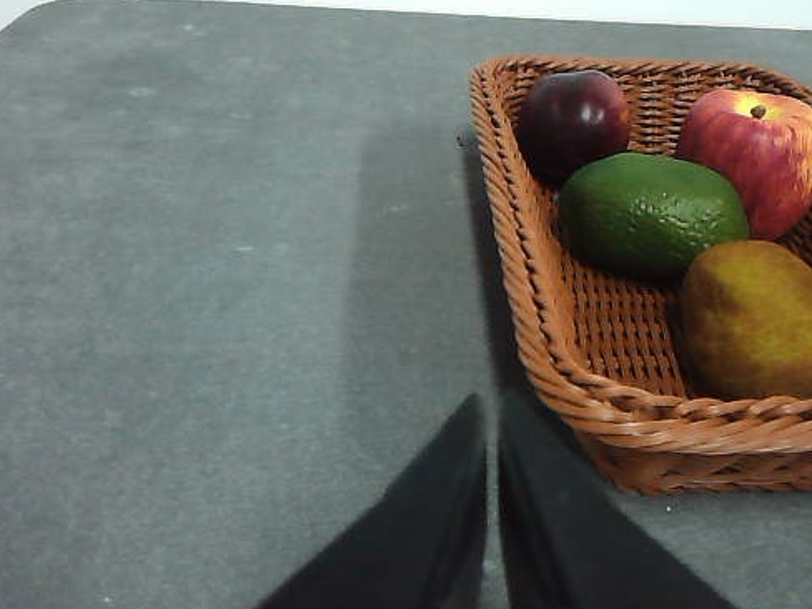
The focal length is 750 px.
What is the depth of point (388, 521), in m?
0.08
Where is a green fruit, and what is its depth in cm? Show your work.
Location: (638, 215)
Edge pixels: (559, 214), (744, 214)
Size in pixels = 744 - 559 = 185 px
Actual size ≈ 8.2 cm
Distance = focal length * actual size / size in pixels = 750 * 8.2 / 185 = 33.2 cm
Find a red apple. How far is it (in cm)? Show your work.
Location: (764, 140)
Edge pixels: (708, 92), (811, 203)
Size in pixels = sqrt((811 - 708)^2 + (203 - 92)^2) = 151 px
Actual size ≈ 7.3 cm
Distance = focal length * actual size / size in pixels = 750 * 7.3 / 151 = 36.3 cm
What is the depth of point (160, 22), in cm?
63.0
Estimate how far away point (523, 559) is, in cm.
9.6
